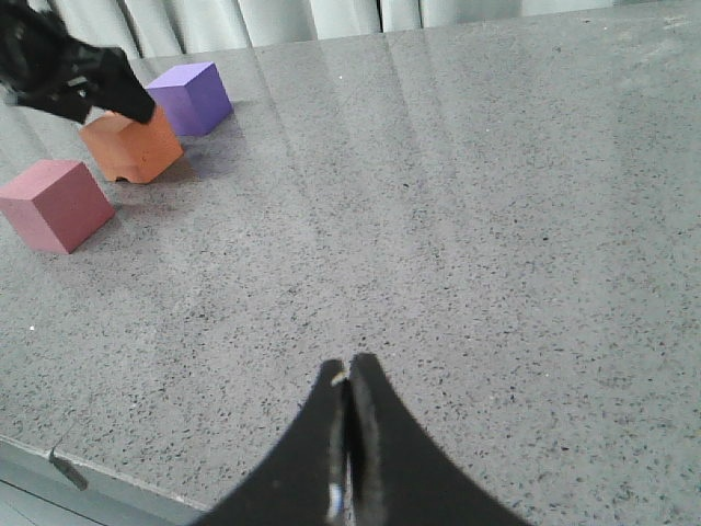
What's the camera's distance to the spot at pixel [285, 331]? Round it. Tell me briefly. The spot at pixel [285, 331] has a depth from the camera of 34 cm.
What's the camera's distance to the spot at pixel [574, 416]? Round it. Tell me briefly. The spot at pixel [574, 416] has a depth from the camera of 25 cm.
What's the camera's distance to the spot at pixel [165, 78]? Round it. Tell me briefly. The spot at pixel [165, 78] has a depth from the camera of 59 cm.
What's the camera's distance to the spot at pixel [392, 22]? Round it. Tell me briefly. The spot at pixel [392, 22] has a depth from the camera of 71 cm.
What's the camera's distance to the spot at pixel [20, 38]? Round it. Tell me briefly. The spot at pixel [20, 38] has a depth from the camera of 41 cm.
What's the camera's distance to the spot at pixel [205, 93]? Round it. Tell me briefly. The spot at pixel [205, 93] has a depth from the camera of 59 cm.
